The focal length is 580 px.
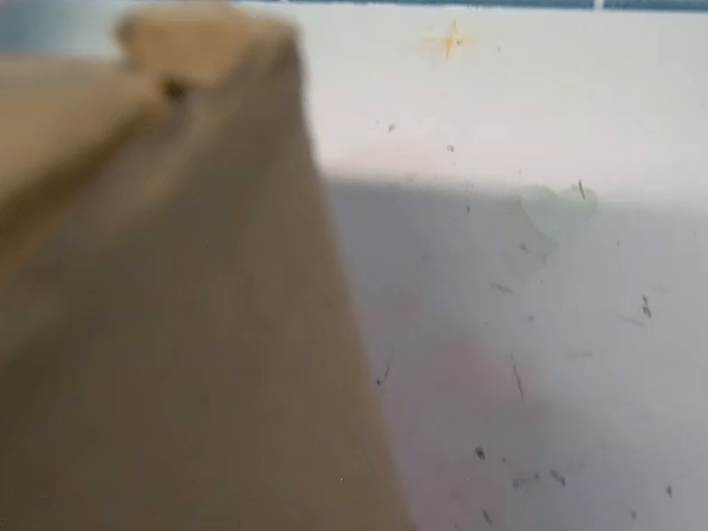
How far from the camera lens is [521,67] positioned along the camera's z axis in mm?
318

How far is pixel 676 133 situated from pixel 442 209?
0.392ft

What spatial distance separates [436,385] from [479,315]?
1.32 inches

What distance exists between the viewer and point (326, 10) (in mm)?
385

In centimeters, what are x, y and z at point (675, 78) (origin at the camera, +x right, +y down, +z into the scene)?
(16.8, -9.0, 29.0)

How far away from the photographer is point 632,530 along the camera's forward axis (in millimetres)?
170

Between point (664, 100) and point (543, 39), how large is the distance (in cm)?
7.9

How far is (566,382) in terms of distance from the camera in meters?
0.204

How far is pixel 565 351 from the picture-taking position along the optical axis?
8.30 inches

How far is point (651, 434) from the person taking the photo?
186 millimetres

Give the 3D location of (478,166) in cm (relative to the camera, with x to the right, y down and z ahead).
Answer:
(6.1, -4.3, 27.8)

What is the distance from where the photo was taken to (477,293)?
0.235 metres

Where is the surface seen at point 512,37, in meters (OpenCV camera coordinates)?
(0.093, -0.121, 0.335)

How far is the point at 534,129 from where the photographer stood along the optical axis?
28.6 cm

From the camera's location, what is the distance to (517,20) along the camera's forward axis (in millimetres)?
343

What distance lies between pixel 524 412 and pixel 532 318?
38 mm
